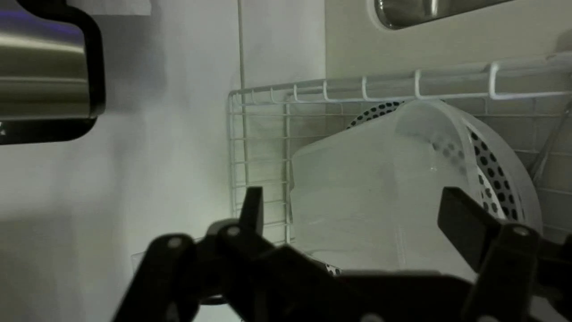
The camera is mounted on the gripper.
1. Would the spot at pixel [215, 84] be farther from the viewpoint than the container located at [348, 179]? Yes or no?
yes
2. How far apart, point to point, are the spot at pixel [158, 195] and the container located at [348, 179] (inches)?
9.9 in
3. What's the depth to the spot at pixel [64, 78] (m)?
0.199 m
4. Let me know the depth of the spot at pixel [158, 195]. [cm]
42.9 cm
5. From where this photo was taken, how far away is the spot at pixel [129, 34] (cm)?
39.1 cm
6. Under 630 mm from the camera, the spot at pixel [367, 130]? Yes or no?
yes
